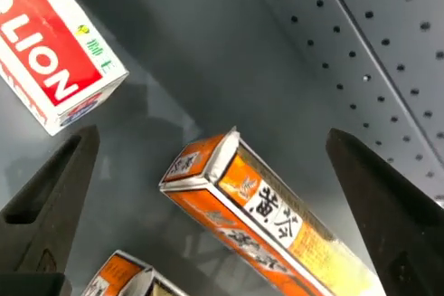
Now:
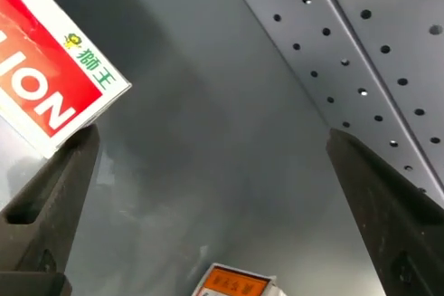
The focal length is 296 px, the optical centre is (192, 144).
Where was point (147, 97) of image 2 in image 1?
[122, 2]
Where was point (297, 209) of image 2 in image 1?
[266, 115]
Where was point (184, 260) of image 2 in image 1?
[162, 144]
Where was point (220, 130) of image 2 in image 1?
[190, 38]
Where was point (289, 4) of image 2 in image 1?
out of view
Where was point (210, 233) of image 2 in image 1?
[184, 124]
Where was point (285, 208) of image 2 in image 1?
[255, 113]
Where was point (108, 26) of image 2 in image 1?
out of view
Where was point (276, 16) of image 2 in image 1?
out of view
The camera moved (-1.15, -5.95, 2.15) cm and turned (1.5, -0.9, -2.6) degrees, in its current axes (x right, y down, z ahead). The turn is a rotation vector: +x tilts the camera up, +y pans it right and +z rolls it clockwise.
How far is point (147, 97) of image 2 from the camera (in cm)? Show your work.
Same point in image 1: (122, 2)
Lens distortion: small
Without the rotation = (122, 2) rotated by (-1.5, 0.9, 2.6) degrees = (134, 9)
Shift in y = 9 − 97 = -88 px
Pixels from centre = 9 − 144 = -135 px
Depth = (focal length × move down − pixels from centre × move ahead) / shift = (296 × (-5.95) − (-135) × 2.15) / (-88) = (-1761.2 − (-290.25)) / (-88) = -1470.95 / (-88) = 16.7 cm
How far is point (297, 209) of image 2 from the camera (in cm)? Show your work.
Same point in image 1: (266, 115)
Lens distortion: small
Without the rotation = (266, 115) rotated by (-1.5, 0.9, 2.6) degrees = (272, 126)
Shift in y = 126 − 209 = -83 px
Pixels from centre = 126 − 144 = -18 px
Depth = (focal length × move down − pixels from centre × move ahead) / shift = (296 × (-5.95) − (-18) × 2.15) / (-83) = (-1761.2 − (-38.7)) / (-83) = -1722.5 / (-83) = 20.8 cm
